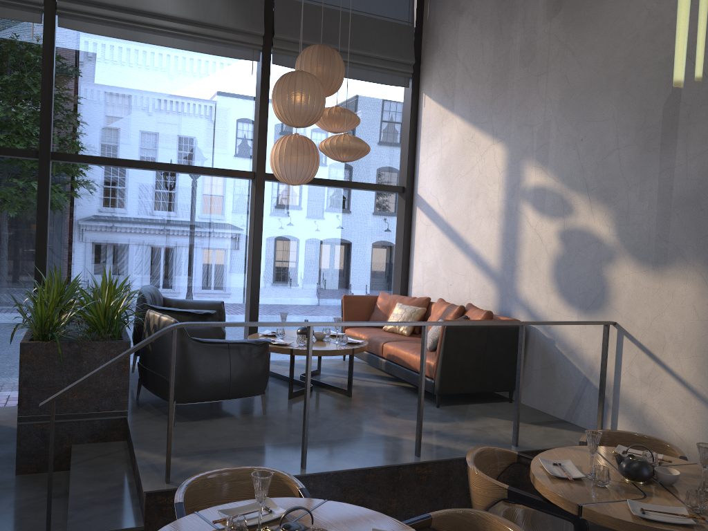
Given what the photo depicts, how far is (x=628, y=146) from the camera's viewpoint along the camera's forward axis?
4429 millimetres

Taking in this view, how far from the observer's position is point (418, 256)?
281 inches

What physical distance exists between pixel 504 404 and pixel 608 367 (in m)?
1.09

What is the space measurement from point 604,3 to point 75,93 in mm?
4814

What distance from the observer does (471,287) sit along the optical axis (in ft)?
20.2

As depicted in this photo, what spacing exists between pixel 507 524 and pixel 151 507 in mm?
1806

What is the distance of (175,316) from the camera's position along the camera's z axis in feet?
17.8

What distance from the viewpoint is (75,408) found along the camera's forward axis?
426 cm

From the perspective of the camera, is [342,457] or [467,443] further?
[467,443]

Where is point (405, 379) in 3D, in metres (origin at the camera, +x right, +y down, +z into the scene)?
(0.46, 1.03, 5.53)

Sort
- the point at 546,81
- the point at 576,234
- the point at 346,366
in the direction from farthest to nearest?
the point at 346,366
the point at 546,81
the point at 576,234

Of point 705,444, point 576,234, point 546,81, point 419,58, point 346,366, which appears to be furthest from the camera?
point 419,58

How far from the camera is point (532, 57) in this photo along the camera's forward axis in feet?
17.8

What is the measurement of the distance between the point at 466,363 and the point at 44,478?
10.6 feet

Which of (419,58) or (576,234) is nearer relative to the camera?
(576,234)

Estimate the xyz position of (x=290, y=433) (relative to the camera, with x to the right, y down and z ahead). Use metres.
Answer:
(-0.44, 1.15, 4.21)

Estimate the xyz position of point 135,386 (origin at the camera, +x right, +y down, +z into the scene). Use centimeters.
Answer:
(-187, 104, 524)

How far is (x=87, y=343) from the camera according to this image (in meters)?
4.27

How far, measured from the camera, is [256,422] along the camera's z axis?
4.42 m

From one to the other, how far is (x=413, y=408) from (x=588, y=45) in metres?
3.21

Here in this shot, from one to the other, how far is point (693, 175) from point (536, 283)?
5.37 feet

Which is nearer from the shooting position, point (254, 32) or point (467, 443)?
point (467, 443)

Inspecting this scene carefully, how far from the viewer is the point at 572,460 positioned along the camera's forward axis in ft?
10.9
